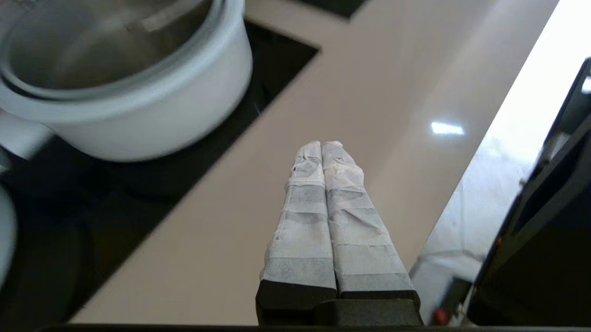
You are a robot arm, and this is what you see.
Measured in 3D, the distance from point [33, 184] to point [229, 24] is 0.353 m.
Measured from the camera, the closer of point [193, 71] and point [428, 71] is point [193, 71].
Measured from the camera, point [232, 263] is 0.343 m away.
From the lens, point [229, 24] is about 0.361 m away.
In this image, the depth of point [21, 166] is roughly 0.430 m.
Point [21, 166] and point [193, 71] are 0.320 m apart.
